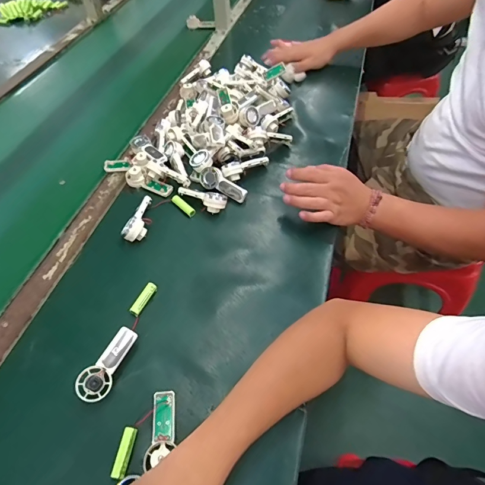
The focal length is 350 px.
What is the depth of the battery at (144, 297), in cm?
50.8
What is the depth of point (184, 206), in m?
0.600
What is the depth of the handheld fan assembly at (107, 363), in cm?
44.1
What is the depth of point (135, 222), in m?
0.570
